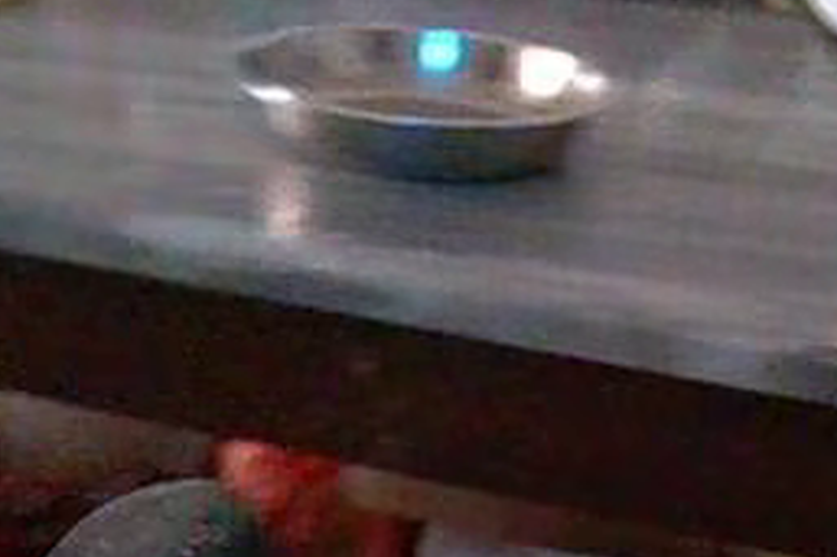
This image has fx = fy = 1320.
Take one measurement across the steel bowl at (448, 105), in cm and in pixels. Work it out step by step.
Physical size: about 13.1 cm
Edge pixels: (250, 92), (594, 115)
Apparent size = sqrt((594 - 250)^2 + (115 - 92)^2) = 345 px
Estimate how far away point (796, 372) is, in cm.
40.1
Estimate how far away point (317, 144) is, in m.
0.50
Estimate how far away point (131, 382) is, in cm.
46.6
